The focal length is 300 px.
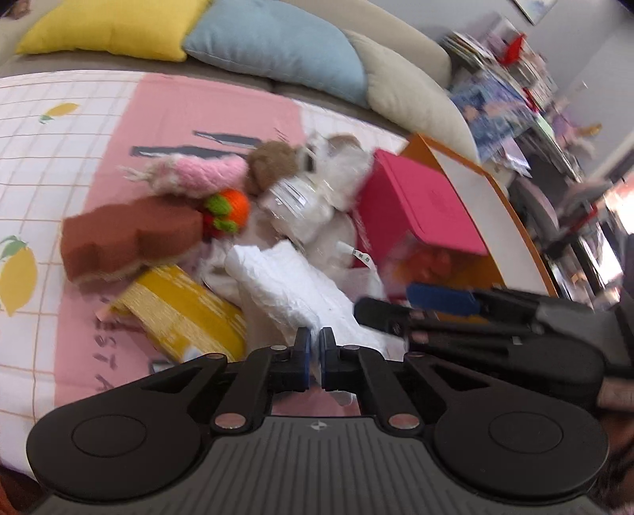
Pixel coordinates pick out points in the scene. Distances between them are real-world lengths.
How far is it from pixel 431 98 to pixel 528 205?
111.7 centimetres

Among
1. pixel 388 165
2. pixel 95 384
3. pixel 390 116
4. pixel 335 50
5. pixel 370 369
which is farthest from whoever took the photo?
pixel 390 116

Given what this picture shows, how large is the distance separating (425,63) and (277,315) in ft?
5.20

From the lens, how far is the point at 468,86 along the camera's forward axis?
2.970 ft

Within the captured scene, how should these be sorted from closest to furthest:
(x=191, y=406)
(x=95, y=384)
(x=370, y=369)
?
(x=191, y=406), (x=370, y=369), (x=95, y=384)

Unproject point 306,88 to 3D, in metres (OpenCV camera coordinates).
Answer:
(-0.026, -0.408, 0.593)

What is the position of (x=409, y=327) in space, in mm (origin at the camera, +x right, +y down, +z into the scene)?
(41, 28, 129)

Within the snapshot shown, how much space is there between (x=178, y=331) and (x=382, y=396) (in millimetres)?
155

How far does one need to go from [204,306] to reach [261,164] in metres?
0.16

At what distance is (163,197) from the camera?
23.5cm

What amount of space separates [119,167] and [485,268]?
0.43m

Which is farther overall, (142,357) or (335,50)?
(335,50)

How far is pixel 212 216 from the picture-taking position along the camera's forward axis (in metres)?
0.26

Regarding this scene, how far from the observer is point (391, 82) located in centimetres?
61.2

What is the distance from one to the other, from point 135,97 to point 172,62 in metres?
0.17

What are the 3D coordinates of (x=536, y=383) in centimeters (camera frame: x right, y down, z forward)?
(8.1, 4.4, 8.1)

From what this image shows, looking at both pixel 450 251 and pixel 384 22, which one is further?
pixel 384 22

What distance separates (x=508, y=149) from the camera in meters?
0.94

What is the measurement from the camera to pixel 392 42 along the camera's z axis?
1069 mm

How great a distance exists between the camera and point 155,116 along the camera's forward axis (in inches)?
13.23

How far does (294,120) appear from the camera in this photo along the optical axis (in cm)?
47.6

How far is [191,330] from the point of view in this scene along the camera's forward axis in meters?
0.18

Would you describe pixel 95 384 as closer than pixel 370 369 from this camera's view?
No
